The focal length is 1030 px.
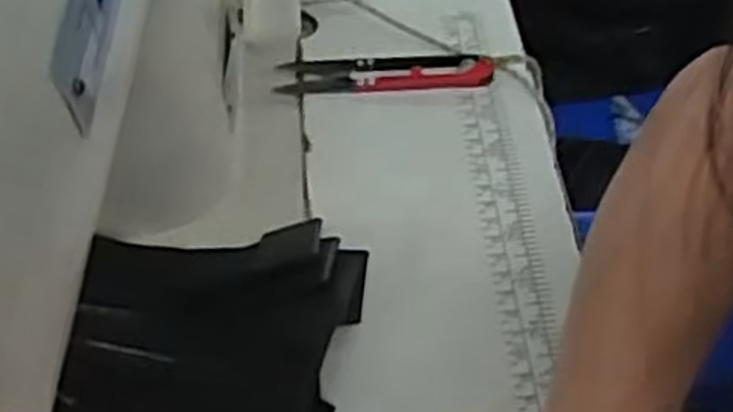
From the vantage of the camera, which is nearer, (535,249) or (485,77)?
(535,249)

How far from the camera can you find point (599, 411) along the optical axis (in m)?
0.329

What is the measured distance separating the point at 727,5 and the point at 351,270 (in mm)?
556

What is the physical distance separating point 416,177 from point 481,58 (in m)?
0.081

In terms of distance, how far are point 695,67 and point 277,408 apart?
0.213 metres

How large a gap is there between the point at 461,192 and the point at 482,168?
0.061ft

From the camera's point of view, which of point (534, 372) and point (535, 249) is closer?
point (534, 372)

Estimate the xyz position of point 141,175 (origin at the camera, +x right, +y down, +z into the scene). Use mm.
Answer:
(-91, -12, 428)

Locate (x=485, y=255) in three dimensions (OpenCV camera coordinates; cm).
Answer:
(5.0, 2.1, 43.2)

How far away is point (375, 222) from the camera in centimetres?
44.4

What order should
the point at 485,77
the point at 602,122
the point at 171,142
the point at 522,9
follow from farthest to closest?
the point at 602,122 → the point at 522,9 → the point at 485,77 → the point at 171,142

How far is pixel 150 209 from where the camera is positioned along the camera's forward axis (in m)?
0.437

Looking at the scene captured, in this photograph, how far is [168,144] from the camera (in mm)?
427

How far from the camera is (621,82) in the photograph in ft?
2.822

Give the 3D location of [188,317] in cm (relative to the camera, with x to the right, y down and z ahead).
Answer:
(-6.7, 4.2, 39.8)

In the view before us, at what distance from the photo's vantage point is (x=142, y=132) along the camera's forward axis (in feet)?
1.360

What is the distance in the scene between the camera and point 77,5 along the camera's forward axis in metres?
0.239

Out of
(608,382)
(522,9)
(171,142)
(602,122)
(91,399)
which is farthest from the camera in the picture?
(602,122)

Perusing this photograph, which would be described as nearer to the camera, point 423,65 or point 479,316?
point 479,316

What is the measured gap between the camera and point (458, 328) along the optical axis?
41.0cm

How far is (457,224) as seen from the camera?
0.445m

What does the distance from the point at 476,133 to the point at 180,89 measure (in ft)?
0.461

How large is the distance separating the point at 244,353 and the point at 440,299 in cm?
8.2
